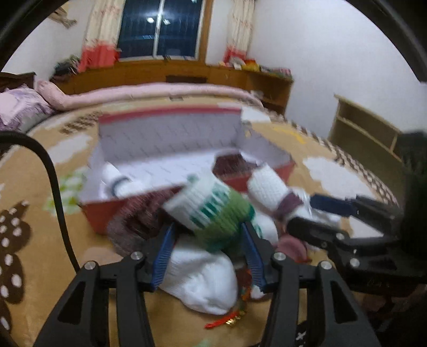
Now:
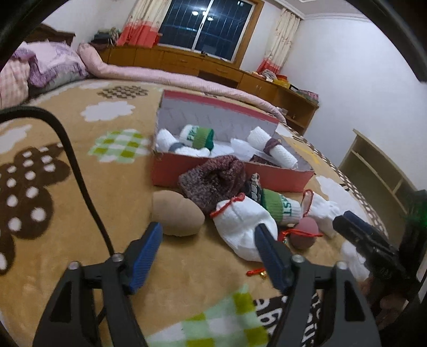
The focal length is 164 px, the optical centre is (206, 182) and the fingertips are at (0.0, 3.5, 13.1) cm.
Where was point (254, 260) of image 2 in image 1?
[211, 313]
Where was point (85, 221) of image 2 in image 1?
[46, 284]
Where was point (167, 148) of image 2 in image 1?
[103, 190]
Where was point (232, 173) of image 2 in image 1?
[152, 216]
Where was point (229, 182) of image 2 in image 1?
[151, 227]
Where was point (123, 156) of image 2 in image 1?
[71, 205]
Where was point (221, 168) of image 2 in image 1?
[136, 213]
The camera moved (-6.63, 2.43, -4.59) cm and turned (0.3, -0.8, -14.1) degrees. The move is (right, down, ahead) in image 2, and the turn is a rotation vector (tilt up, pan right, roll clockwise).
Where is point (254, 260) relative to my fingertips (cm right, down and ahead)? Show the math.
In image 1: (211, 313)
Lens distortion: too large to triangulate
Depth by eye ≈ 14.3 cm
Right of the camera ≈ 4.7 cm
Down from the camera ≈ 7.7 cm
Offset = (right, down, depth) − fingertips = (4.7, 7.7, 14.3) − (0.0, 3.5, 13.1) = (4.7, 4.2, 1.2) cm
Between the fingers? no
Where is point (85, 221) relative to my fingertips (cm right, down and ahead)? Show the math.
In image 1: (46, 284)
Lens distortion: too large to triangulate
Depth by eye ≈ 12.6 cm
Right of the camera ≈ -12.0 cm
Down from the camera ≈ 3.9 cm
Offset = (right, down, depth) − fingertips = (-12.0, 3.9, 12.6) − (0.0, 3.5, 13.1) = (-12.0, 0.4, -0.5) cm
Between the fingers? no
